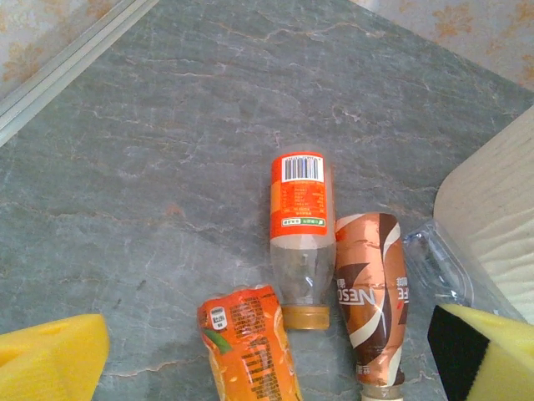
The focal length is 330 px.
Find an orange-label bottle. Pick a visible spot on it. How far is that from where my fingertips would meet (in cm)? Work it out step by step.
Where the fingertips would meet: pixel (267, 322), depth ≈ 9.4 cm
Orange-label bottle: pixel (297, 173), depth ≈ 28.6 cm
Ahead = object depth - fingertip depth = 28.6 - 9.4 = 19.2 cm
Right of the fingertips ≈ 2.9 cm
Down from the fingertips ≈ -5.9 cm
Straight-line distance = √(ahead² + right² + down²) = √(19.2² + 2.9² + (-5.9)²) = 20.3 cm
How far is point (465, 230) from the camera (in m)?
0.310
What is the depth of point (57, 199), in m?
0.297
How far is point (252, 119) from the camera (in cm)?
37.5
